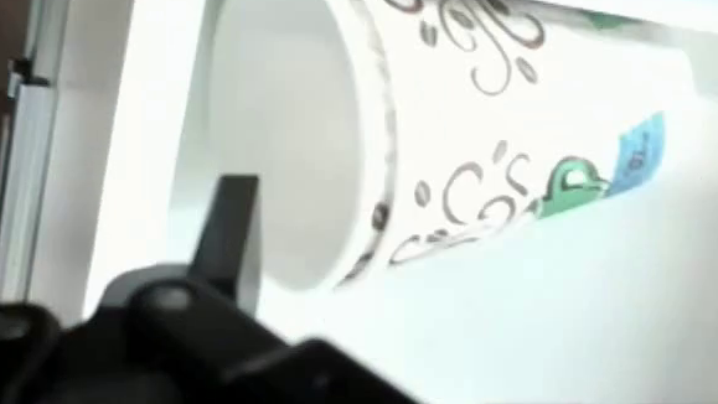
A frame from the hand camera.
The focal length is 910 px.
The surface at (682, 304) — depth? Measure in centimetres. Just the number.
38.4
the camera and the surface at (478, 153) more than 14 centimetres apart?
Yes
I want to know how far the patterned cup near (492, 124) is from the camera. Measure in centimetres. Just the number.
21.7
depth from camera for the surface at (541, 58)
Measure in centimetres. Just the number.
22.9
